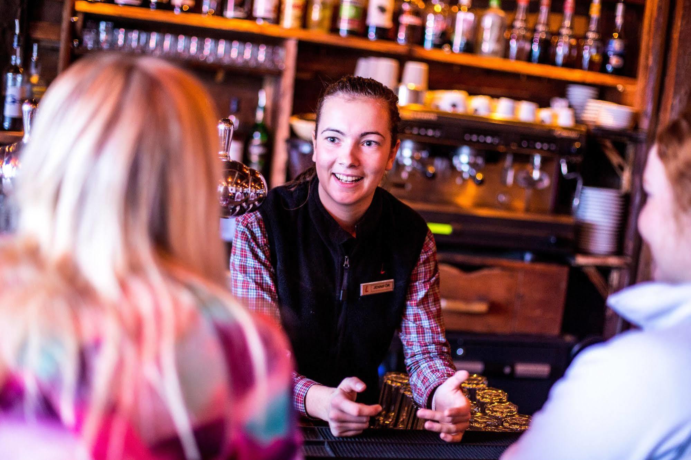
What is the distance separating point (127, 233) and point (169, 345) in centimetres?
13

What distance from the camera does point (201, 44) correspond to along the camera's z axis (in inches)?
123

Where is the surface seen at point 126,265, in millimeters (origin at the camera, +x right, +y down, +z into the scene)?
(-217, 35, 728)

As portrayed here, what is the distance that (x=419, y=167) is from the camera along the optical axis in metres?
3.40

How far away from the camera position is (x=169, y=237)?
778 mm

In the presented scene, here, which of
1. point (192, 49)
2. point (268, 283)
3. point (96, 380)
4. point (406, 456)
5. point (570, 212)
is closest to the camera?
point (96, 380)

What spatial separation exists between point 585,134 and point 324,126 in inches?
82.2

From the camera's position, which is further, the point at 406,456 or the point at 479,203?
the point at 479,203

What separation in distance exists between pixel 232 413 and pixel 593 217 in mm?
3168

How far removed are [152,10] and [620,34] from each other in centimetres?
235

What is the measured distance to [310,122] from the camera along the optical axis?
313cm

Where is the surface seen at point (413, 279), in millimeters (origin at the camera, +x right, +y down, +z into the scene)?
(166, 123, 1803)

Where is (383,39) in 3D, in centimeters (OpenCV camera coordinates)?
(17, -88, 338)

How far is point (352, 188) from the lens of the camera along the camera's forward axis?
5.58 feet

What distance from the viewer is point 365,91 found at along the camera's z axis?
5.68 feet

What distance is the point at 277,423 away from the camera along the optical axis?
2.65 ft

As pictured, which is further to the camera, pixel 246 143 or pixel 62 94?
pixel 246 143

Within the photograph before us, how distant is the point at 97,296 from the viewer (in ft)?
2.32

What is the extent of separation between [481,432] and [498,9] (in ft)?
8.50

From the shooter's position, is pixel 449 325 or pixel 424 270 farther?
pixel 449 325

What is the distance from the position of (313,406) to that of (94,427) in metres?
0.75

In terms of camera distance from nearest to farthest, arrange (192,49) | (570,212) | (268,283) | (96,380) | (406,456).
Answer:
(96,380) → (406,456) → (268,283) → (192,49) → (570,212)

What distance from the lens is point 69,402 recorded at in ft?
2.20
